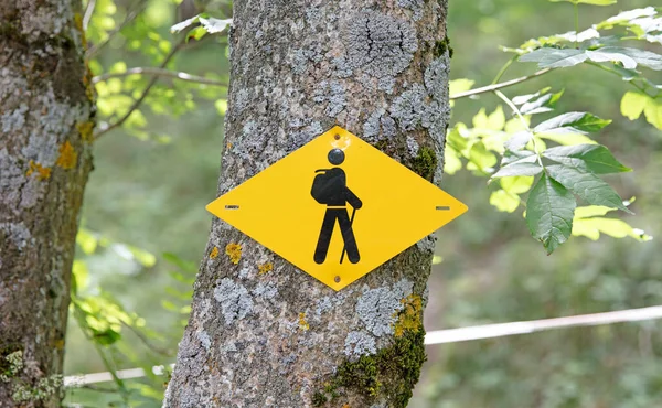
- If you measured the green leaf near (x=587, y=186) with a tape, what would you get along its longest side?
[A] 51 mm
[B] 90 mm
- B
